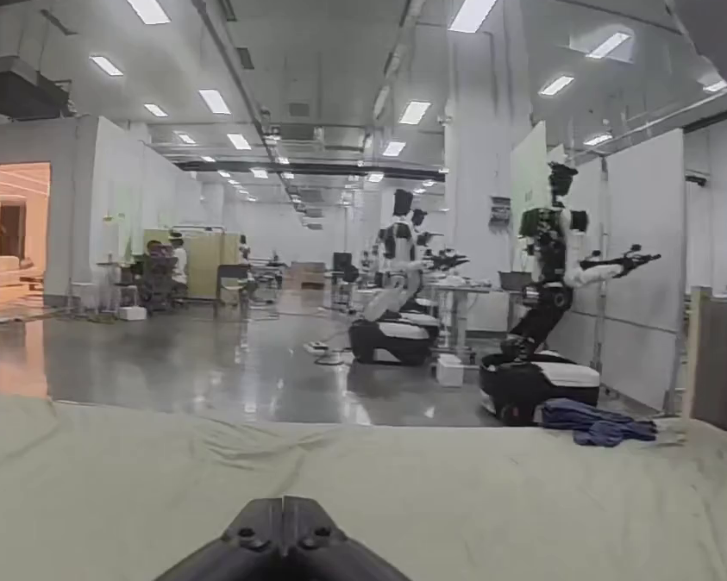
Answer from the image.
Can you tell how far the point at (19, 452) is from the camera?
Maybe 0.70m.
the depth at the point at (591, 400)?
Its depth is about 2.69m.
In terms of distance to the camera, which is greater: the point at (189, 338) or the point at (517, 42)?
It would be the point at (517, 42).
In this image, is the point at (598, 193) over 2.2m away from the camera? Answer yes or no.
Yes
